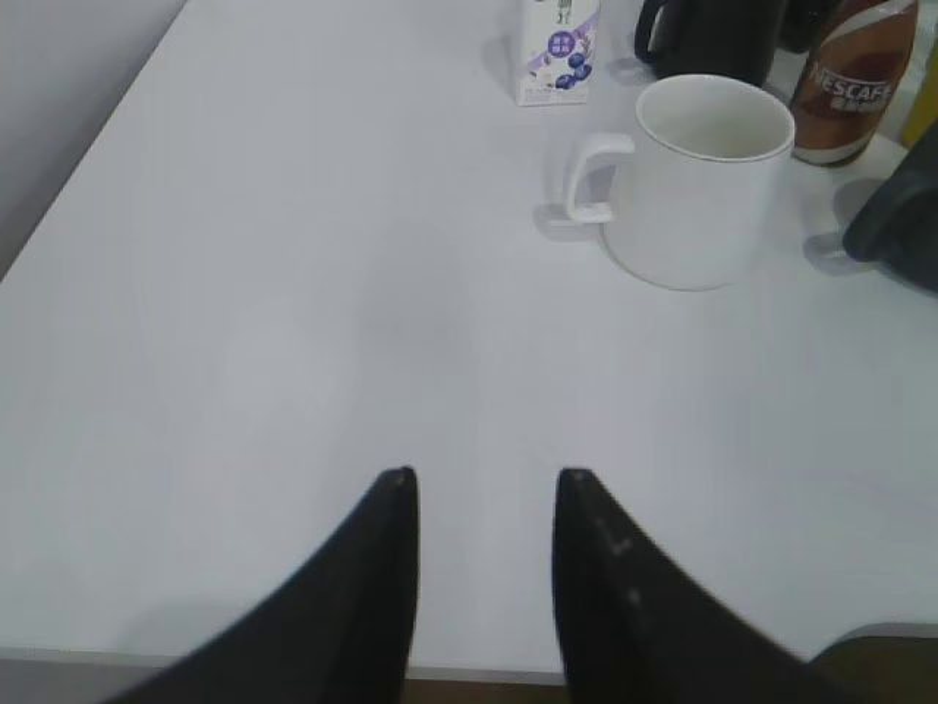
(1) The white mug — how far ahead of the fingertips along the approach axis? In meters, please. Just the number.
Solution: 0.271
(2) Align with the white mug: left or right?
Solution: right
